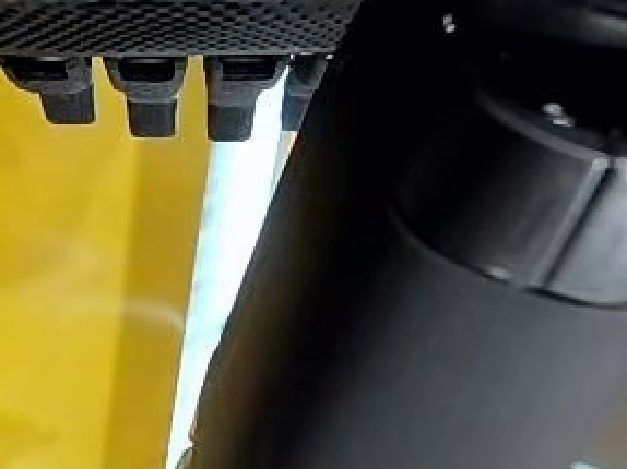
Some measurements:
**I want the one farther from the camera, point (x=86, y=206) or point (x=269, y=64).**
Point (x=86, y=206).

**I want the one farther from the camera, point (x=298, y=166) or point (x=108, y=352).**
Point (x=108, y=352).

**I want the one farther from the camera, point (x=510, y=313) or point (x=25, y=190).**
Point (x=25, y=190).

**Depth of point (x=140, y=123) from the viewer, in inches?**
7.4 inches.

